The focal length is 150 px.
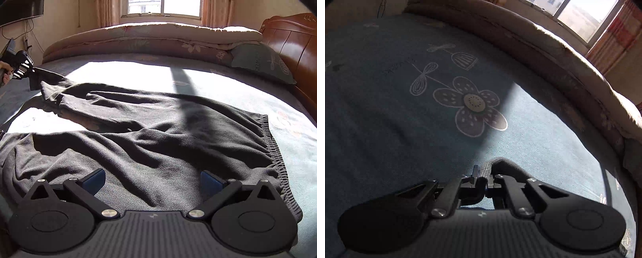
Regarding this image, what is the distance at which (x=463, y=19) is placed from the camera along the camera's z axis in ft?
1.876

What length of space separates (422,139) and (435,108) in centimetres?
7.4

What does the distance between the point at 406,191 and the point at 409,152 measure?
0.141 m

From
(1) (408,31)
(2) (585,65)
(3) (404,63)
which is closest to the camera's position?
(3) (404,63)

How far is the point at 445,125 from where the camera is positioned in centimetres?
25.5

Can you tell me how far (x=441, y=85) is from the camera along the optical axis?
31.0 centimetres

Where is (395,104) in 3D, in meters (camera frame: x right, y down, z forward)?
(-0.158, -0.054, 0.232)

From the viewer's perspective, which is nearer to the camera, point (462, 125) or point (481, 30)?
point (462, 125)

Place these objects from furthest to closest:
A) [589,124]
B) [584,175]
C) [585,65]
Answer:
[589,124], [585,65], [584,175]

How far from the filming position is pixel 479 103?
0.326 metres

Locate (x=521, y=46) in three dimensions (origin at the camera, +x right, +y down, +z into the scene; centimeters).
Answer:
(17.9, -40.6, 57.7)

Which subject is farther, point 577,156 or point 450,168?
point 577,156

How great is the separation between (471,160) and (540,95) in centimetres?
38.9

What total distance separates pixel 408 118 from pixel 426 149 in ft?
0.214

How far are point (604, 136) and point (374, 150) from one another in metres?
0.965

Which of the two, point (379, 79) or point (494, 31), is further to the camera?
point (494, 31)

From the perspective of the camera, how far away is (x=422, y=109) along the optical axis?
9.97 inches

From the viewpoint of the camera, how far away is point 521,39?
22.44 inches

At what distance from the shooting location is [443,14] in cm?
57.3

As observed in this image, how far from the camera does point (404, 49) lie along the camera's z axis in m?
0.335

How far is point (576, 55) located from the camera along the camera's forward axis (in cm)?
52.1

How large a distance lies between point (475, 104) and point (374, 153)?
8.74 inches

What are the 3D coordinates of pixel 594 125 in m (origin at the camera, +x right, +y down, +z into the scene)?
(0.599, -0.051, 0.628)
